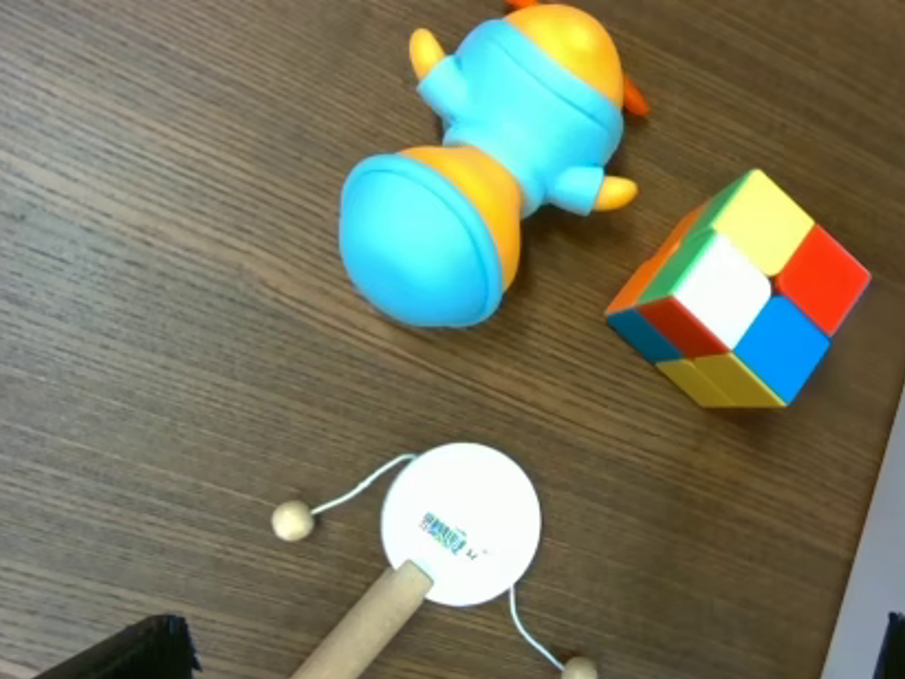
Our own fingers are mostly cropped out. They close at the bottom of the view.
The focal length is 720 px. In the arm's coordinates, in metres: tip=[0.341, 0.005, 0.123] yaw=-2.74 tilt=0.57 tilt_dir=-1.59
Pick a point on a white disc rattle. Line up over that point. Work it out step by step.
White disc rattle: at (461, 514)
Where the gripper would land: (428, 533)
Gap right in the image ≈ 0.010 m
Gap up in the image ≈ 0.006 m
Image right, in the arm's axes = (cos(yaw), sin(yaw)) = (cos(-2.74), sin(-2.74)) = (-0.920, -0.391)
Image up, in the arm's axes = (-sin(yaw), cos(yaw)) = (0.391, -0.920)
Move = gap right × image right + gap up × image up = 0.010 × (-0.920, -0.391) + 0.006 × (0.391, -0.920) = (-0.007, -0.009) m
Goal = tip + move = (0.341, 0.005) + (-0.007, -0.009) = (0.334, -0.004) m
Length of the move = √((-0.007)² + (-0.009)²) = 0.011 m
Already lined up (within 0.02 m)? 0.011 < 0.02, so yes
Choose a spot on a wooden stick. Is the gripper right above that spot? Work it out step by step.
Wooden stick: at (393, 598)
Where the gripper would land: (428, 533)
Gap right in the image ≈ -0.011 m
Gap up in the image ≈ -0.018 m
Image right, in the arm's axes = (cos(yaw), sin(yaw)) = (cos(-2.74), sin(-2.74)) = (-0.920, -0.391)
Image up, in the arm's axes = (-sin(yaw), cos(yaw)) = (0.391, -0.920)
Move = gap right × image right + gap up × image up = -0.011 × (-0.920, -0.391) + (-0.018) × (0.391, -0.920) = (0.003, 0.021) m
Goal = tip + move = (0.341, 0.005) + (0.003, 0.021) = (0.344, 0.026) m
Length of the move = √(0.003² + 0.021²) = 0.021 m
Lined up (within 0.02 m)? 0.021 ≥ 0.02, so no
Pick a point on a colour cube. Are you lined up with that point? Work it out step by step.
Colour cube: at (729, 309)
Where the gripper would land: (428, 533)
Gap right in the image ≈ 0.079 m
Gap up in the image ≈ 0.065 m
Image right, in the arm's axes = (cos(yaw), sin(yaw)) = (cos(-2.74), sin(-2.74)) = (-0.920, -0.391)
Image up, in the arm's axes = (-sin(yaw), cos(yaw)) = (0.391, -0.920)
Move = gap right × image right + gap up × image up = 0.079 × (-0.920, -0.391) + 0.065 × (0.391, -0.920) = (-0.047, -0.091) m
Goal = tip + move = (0.341, 0.005) + (-0.047, -0.091) = (0.294, -0.086) m
Length of the move = √((-0.047)² + (-0.091)²) = 0.102 m
Lined up (within 0.02 m)? 0.102 ≥ 0.02, so no
